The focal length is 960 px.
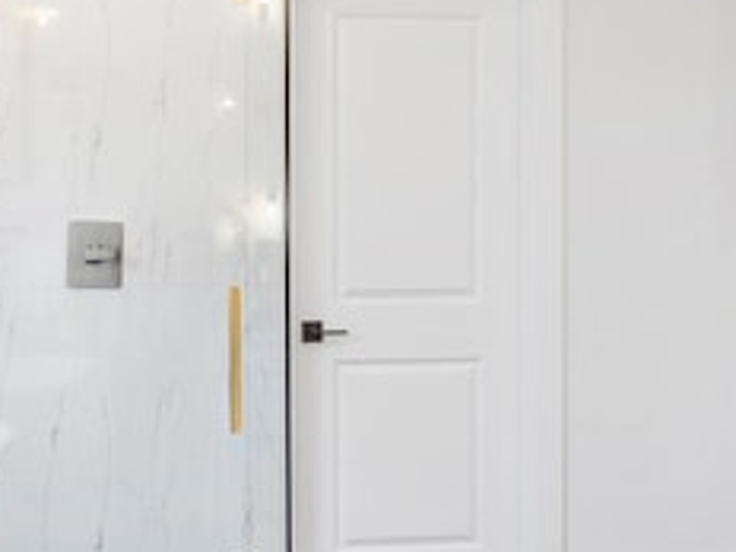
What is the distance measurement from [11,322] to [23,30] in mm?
570

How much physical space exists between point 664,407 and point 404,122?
115 centimetres

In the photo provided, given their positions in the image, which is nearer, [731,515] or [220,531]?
[220,531]

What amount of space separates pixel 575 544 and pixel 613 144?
46.3 inches

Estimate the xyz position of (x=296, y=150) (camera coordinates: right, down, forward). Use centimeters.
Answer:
(-21, -37, 279)

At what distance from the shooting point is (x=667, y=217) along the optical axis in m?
2.90

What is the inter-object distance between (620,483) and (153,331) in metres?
1.59

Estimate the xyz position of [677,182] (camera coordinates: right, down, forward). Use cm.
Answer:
(91, -28, 290)

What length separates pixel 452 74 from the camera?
2.88m

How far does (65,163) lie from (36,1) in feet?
1.04

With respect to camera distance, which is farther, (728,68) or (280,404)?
(728,68)

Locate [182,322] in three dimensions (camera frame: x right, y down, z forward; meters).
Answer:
(-0.38, 0.09, 1.94)

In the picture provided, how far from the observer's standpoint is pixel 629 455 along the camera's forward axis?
2.88 m

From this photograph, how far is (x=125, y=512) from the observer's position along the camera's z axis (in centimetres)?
191

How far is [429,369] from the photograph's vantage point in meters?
2.90

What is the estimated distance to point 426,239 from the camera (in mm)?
2880

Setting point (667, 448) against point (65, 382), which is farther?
point (667, 448)

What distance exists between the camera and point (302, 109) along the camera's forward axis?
2791 mm

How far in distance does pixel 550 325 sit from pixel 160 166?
4.44 feet

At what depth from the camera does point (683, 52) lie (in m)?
2.89

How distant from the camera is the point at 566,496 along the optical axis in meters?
2.85
